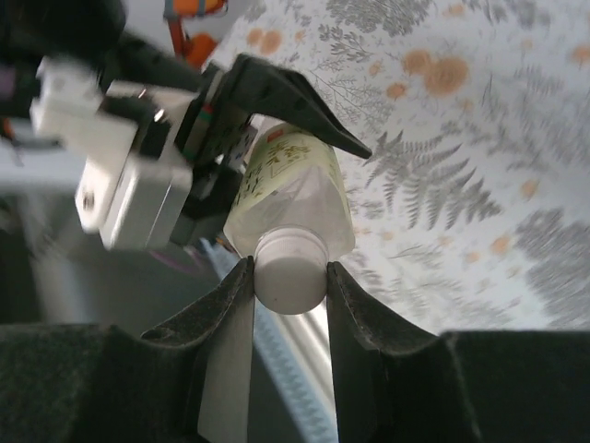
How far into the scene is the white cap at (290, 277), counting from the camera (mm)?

119 millimetres

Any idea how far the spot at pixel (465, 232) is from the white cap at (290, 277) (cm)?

29.8 centimetres

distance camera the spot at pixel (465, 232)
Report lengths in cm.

36.3 centimetres

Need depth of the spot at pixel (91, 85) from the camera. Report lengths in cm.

11.9 centimetres

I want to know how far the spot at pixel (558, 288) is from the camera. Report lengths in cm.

31.4 centimetres

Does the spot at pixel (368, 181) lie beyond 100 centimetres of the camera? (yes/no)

no

